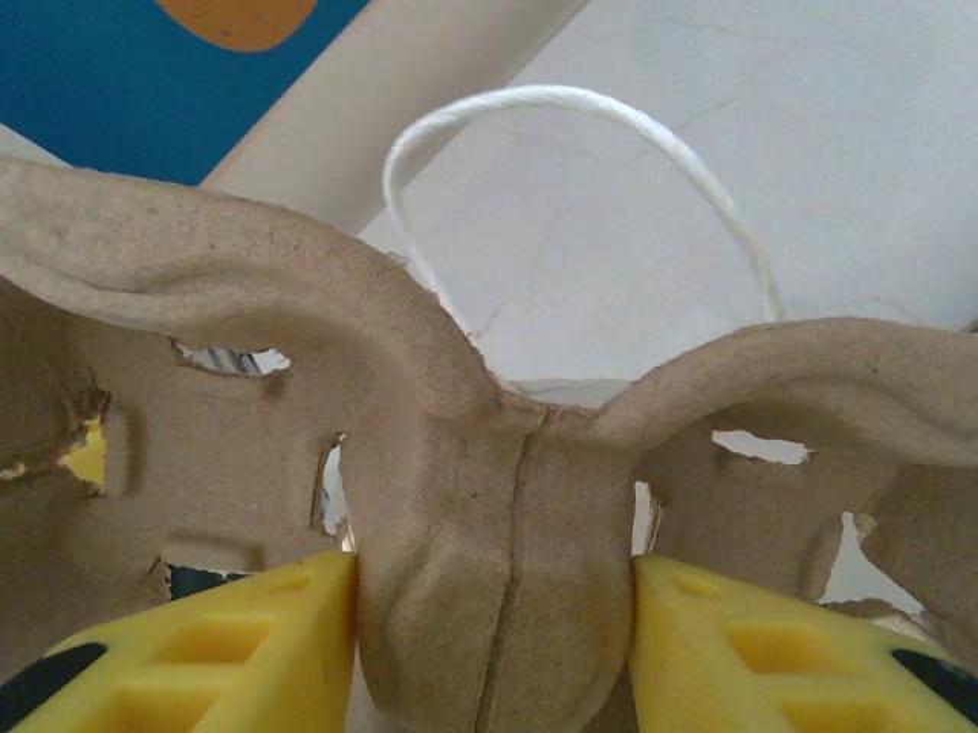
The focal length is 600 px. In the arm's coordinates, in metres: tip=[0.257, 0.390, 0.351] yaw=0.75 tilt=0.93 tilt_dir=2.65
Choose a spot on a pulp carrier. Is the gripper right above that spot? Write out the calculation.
Pulp carrier: pixel (489, 489)
Going straight down, the gripper lands at: (494, 581)
Offset right in the picture: about 0.007 m
Offset up in the picture: about 0.012 m
Picture right, in the arm's axes = (cos(yaw), sin(yaw)) = (cos(0.75), sin(0.75)) = (0.732, 0.682)
Picture up, in the arm's axes = (-sin(yaw), cos(yaw)) = (-0.682, 0.732)
Move = offset right * picture right + offset up * picture up = 0.007 * (0.732, 0.682) + 0.012 * (-0.682, 0.732) = (-0.003, 0.014) m
Goal = tip + move = (0.257, 0.390) + (-0.003, 0.014) = (0.254, 0.404) m
Length of the move = sqrt((-0.003)^2 + 0.014^2) = 0.014 m
Lined up (within 0.02 m)? 0.014 < 0.02, so yes
